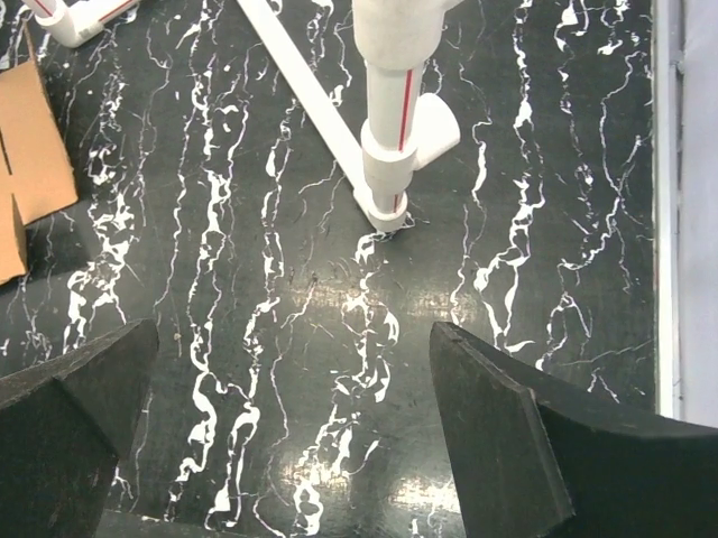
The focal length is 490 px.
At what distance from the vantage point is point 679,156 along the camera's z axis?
0.460 m

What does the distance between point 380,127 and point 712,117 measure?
34.8 cm

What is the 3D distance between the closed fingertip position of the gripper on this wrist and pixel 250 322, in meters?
0.309

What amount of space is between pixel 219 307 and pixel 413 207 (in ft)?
0.669

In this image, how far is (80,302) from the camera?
45.8 cm

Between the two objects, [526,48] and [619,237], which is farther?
[526,48]

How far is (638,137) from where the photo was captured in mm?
460

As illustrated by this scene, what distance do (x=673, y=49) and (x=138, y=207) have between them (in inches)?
20.98

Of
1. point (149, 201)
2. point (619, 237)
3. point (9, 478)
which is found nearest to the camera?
point (9, 478)

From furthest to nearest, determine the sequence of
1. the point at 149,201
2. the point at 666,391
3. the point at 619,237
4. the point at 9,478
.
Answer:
the point at 149,201 > the point at 619,237 > the point at 666,391 > the point at 9,478

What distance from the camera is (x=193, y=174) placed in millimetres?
478

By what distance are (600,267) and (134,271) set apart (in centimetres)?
43.0

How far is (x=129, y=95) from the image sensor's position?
501 mm

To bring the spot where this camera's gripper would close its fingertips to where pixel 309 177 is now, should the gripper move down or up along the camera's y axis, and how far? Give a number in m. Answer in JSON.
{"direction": "up", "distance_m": 0.107}

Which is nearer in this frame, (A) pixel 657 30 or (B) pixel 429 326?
(B) pixel 429 326

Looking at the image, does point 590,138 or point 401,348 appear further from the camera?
point 590,138

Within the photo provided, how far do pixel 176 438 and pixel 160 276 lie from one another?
0.153m

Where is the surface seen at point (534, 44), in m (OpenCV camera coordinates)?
(0.168, -0.217, 0.484)

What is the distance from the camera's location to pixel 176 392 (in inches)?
17.13

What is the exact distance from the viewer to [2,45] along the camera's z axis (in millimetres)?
525

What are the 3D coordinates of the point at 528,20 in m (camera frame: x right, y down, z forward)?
(0.164, -0.242, 0.489)

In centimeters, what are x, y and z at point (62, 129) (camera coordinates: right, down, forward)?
(-32.2, -15.2, 49.8)

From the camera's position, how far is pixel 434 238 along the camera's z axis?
1.478ft

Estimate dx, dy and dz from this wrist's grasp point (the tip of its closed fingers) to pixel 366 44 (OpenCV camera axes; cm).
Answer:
(2.4, -10.6, 4.1)

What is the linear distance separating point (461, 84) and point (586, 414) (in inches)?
17.86

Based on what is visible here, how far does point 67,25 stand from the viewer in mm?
481

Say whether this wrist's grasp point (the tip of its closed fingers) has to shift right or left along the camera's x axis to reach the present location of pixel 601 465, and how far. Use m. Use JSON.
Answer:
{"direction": "right", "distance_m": 0.053}
